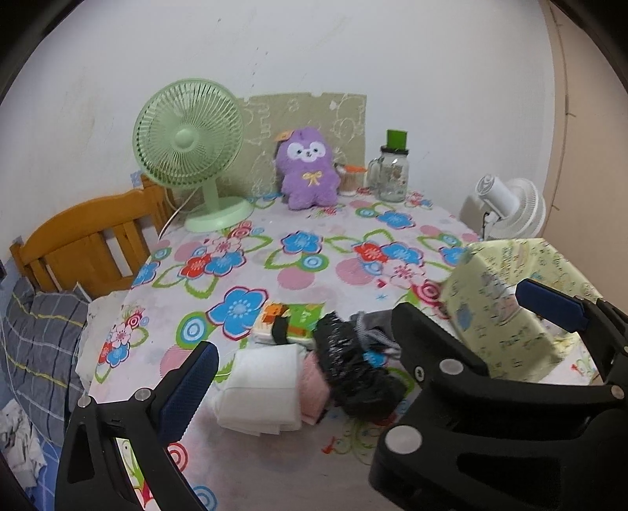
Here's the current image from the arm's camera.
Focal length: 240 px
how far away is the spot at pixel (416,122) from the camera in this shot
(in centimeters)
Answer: 58.2 cm
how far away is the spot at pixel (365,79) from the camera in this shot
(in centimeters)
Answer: 48.7 cm
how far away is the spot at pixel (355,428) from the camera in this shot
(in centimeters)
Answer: 17.7 cm
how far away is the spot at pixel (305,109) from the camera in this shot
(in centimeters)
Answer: 52.1 cm
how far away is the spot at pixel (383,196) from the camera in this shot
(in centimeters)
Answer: 57.5 cm
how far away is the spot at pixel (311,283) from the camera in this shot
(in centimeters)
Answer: 33.4 cm
